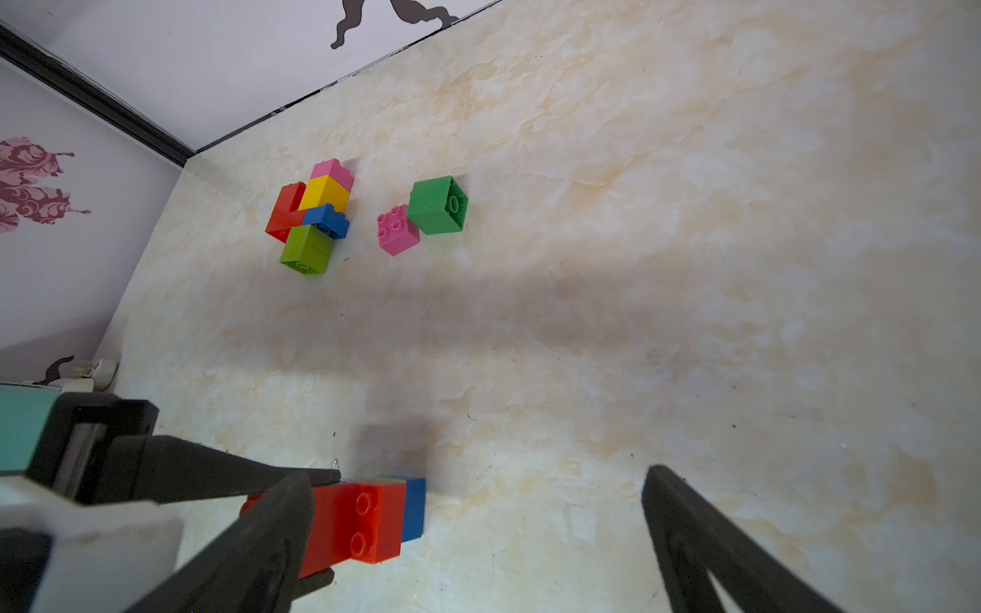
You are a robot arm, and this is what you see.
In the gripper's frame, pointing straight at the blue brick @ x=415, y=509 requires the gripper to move down.
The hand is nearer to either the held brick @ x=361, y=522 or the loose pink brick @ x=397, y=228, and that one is the held brick.
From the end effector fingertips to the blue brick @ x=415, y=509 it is 152 mm.
